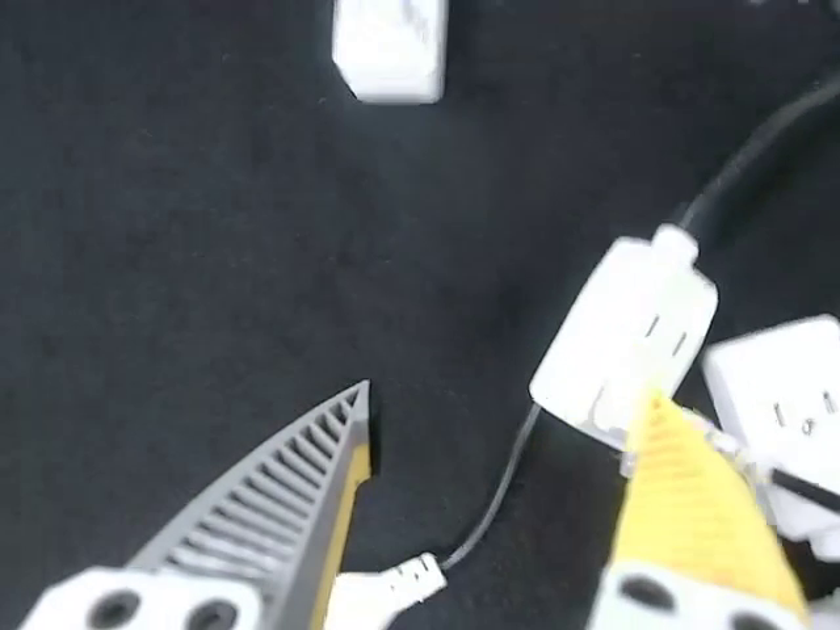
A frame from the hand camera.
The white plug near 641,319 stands 2.4 cm high.
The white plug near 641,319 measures 3.4 cm across.
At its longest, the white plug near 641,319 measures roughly 5.8 cm.
